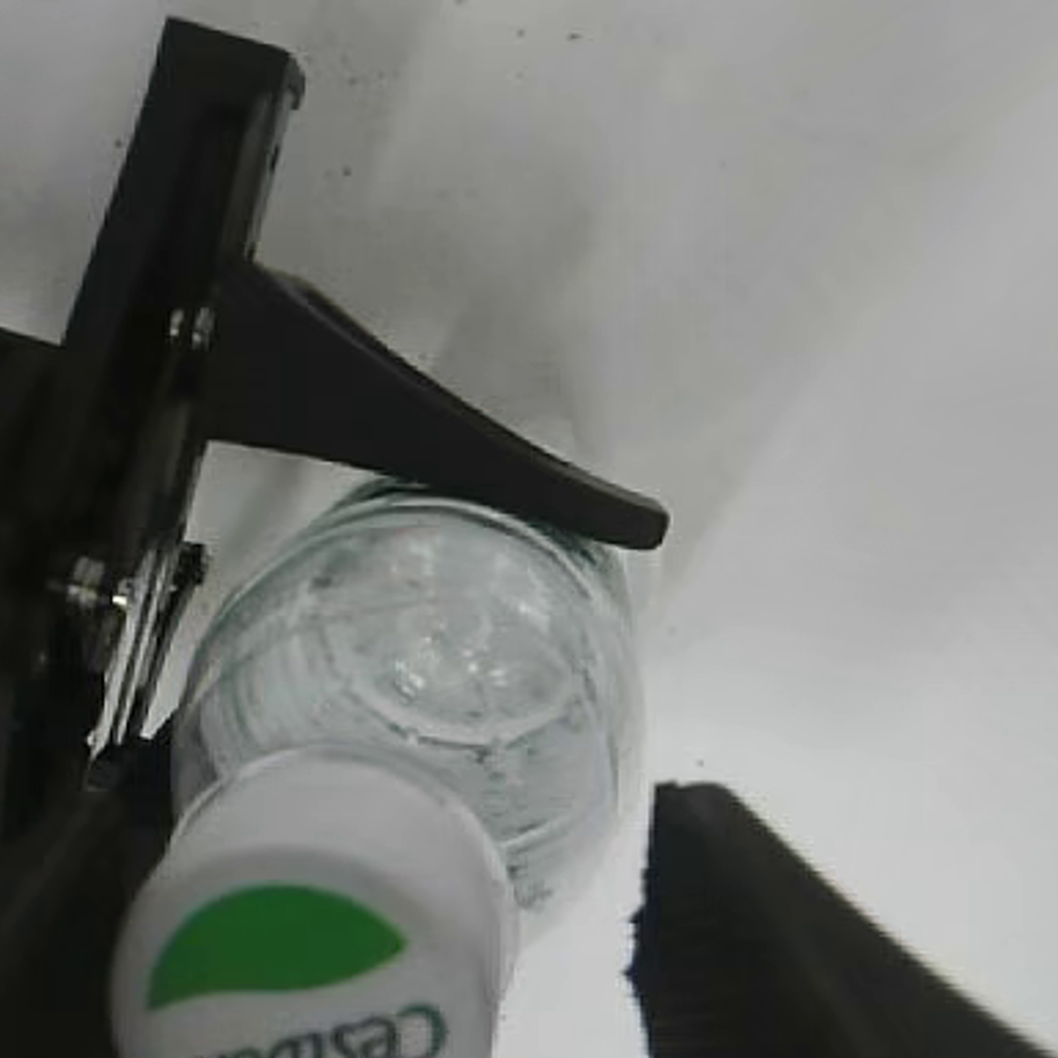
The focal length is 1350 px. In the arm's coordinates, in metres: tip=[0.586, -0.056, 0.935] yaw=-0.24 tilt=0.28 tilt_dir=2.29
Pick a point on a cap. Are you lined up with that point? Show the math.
Cap: at (317, 968)
Spot straight below the gripper: (389, 892)
Offset right in the picture ≈ -0.002 m
Offset up in the picture ≈ 0.000 m
Picture right, in the arm's axes = (cos(yaw), sin(yaw)) = (cos(-0.24), sin(-0.24)) = (0.971, -0.238)
Picture up, in the arm's axes = (-sin(yaw), cos(yaw)) = (0.238, 0.971)
Move = offset right × picture right + offset up × picture up = -0.002 × (0.971, -0.238) + 0.000 × (0.238, 0.971) = (-0.002, 0.000) m
Target = tip + move = (0.586, -0.056) + (-0.002, 0.000) = (0.584, -0.056) m
Distance to move = √((-0.002)² + 0.000²) = 0.002 m
Lined up (within 0.02 m)? 0.002 < 0.02, so yes
